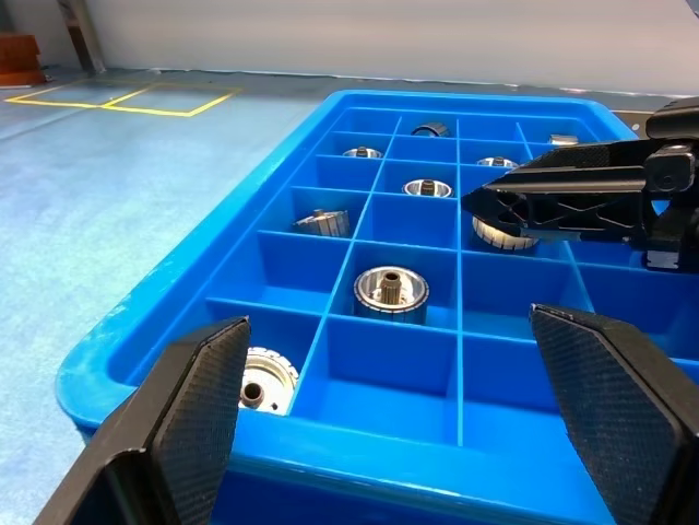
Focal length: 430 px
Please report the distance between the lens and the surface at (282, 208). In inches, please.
9.9 inches.
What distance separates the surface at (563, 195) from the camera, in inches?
Somewhere near 6.7 inches.
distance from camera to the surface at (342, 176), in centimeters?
Depth: 29.7 centimeters.
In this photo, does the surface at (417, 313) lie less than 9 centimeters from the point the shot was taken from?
nope
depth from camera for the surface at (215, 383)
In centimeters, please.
Estimated at 8.0 centimeters.
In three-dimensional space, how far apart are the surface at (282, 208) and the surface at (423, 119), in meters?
Estimated: 0.175 meters.
